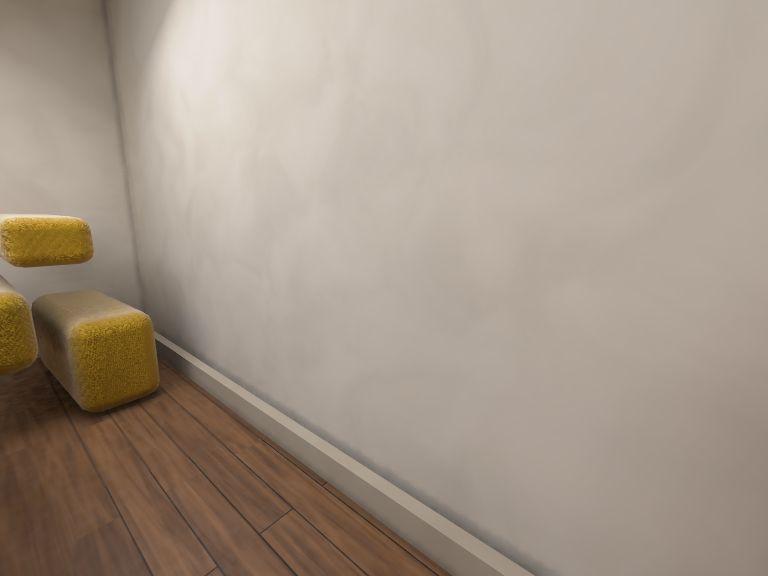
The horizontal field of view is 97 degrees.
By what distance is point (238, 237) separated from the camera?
162.4 centimetres

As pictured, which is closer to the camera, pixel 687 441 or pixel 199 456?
pixel 687 441

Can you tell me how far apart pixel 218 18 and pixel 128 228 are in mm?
1800

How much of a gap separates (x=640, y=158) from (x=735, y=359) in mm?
399

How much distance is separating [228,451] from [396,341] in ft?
3.104

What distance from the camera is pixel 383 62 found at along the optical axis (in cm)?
96.6

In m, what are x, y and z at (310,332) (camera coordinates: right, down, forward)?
(-0.299, 0.181, 1.374)

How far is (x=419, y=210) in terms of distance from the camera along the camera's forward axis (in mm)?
963

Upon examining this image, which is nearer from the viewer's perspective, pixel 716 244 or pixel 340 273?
pixel 716 244

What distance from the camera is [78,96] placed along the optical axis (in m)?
2.246

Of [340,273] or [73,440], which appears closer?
[340,273]

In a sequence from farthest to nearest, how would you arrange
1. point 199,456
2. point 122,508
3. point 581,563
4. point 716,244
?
point 199,456 → point 122,508 → point 581,563 → point 716,244

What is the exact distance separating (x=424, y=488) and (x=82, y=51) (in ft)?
10.730

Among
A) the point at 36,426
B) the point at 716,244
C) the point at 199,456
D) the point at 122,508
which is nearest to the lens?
the point at 716,244

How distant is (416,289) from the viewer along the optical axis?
1010 millimetres

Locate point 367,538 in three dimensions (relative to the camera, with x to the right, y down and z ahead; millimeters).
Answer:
(-52, 794, 1069)

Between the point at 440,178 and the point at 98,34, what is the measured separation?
2862 mm

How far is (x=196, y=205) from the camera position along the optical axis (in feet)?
6.100

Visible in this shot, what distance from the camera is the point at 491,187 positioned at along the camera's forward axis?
0.825 m

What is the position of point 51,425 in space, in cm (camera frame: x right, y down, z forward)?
(-156.0, 64.5, 158.3)

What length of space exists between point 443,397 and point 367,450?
446mm

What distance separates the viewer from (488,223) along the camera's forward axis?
843mm

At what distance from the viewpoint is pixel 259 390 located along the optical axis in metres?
1.717
